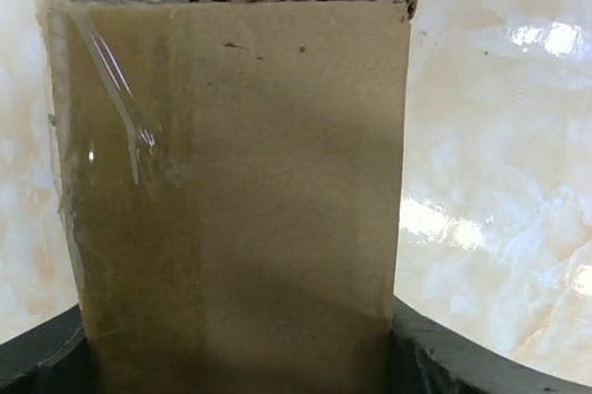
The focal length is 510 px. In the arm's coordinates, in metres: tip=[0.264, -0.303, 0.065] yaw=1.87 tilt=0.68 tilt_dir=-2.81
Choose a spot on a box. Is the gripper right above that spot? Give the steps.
Box: at (226, 121)
Spot straight below the gripper: (243, 284)
Error right in the image ≈ 0.000 m
Error up in the image ≈ 0.048 m
Image right, in the arm's axes = (cos(yaw), sin(yaw)) = (cos(1.87), sin(1.87)) = (-0.295, 0.956)
Image up, in the arm's axes = (-sin(yaw), cos(yaw)) = (-0.956, -0.295)
Move = error right × image right + error up × image up = 0.000 × (-0.295, 0.956) + 0.048 × (-0.956, -0.295) = (-0.046, -0.014) m
Goal = tip + move = (0.264, -0.303) + (-0.046, -0.014) = (0.218, -0.317) m
Length of the move = √((-0.046)² + (-0.014)²) = 0.048 m
Lined up (within 0.02 m)? 0.048 ≥ 0.02, so no
